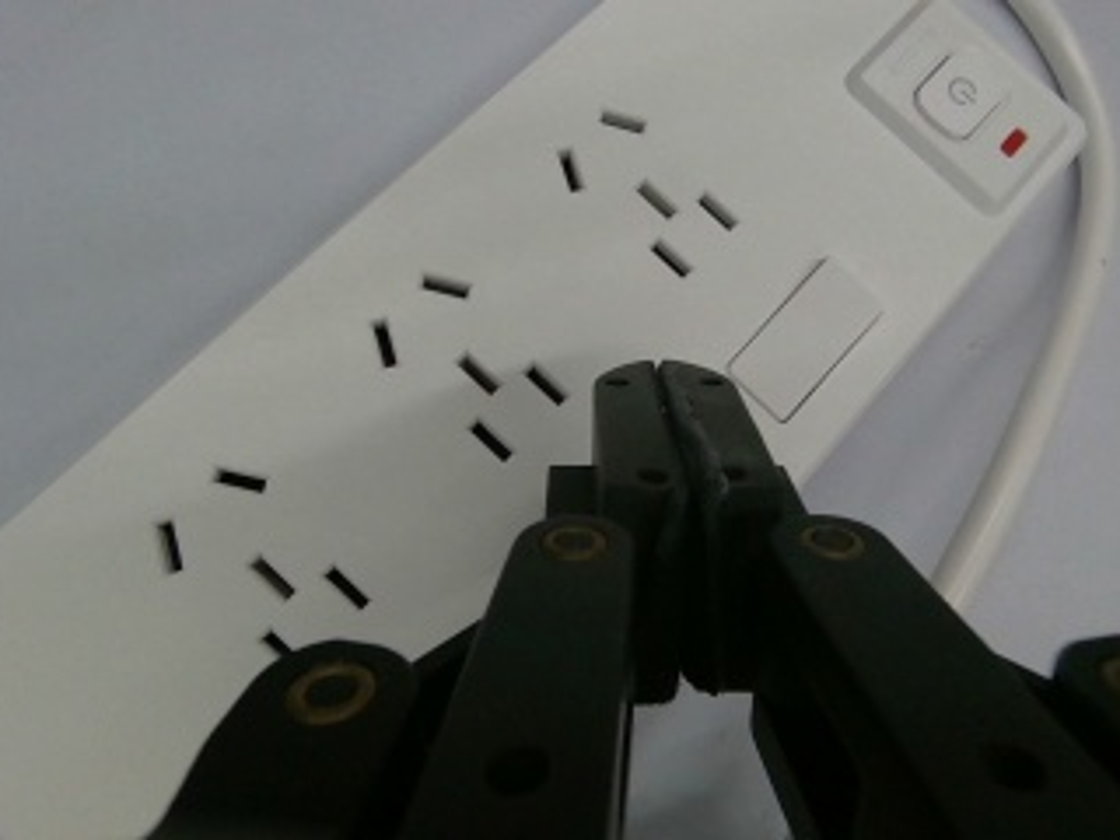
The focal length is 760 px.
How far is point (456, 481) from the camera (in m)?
0.121
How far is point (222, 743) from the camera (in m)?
0.054
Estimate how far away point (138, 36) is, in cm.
15.1
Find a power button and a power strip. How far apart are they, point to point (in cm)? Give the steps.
Power button: at (964, 92), depth ≈ 14.3 cm
Power strip: at (733, 194), depth ≈ 13.6 cm
Difference across the image ≈ 5.0 cm
Depth difference = 14.3 − 13.6 = 0.7 cm
Total distance = √(difference across the image² + depth difference²) = √(5.0² + 0.7²) = 5.0 cm
